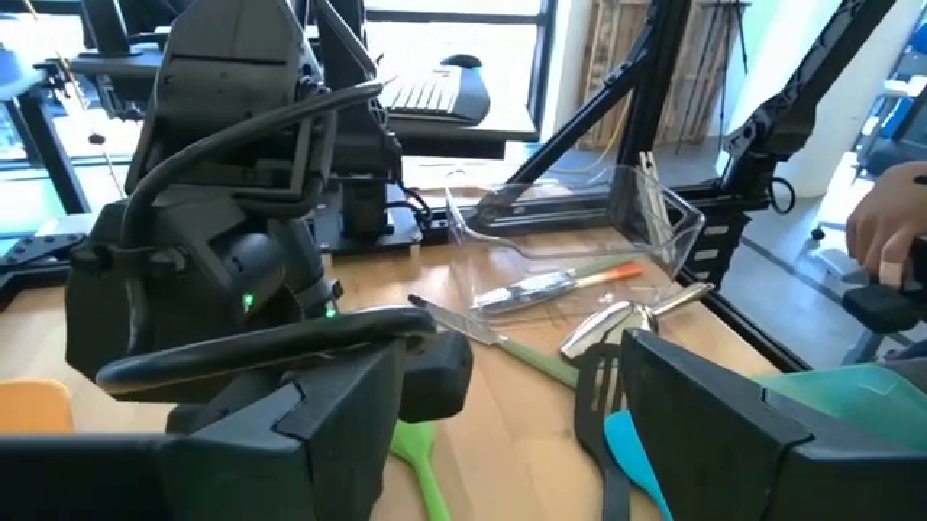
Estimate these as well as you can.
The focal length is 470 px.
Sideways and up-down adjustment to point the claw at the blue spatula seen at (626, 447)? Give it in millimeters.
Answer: right: 108; down: 193
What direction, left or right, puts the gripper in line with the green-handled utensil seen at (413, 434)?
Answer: left
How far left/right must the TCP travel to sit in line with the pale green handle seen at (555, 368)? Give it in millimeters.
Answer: right: 68
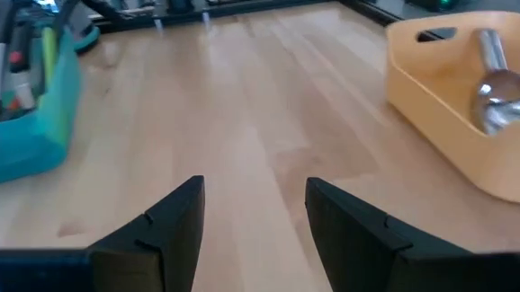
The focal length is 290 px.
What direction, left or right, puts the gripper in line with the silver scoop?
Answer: right
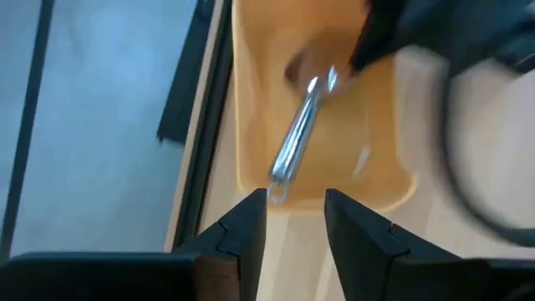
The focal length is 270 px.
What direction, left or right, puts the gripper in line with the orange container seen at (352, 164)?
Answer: right
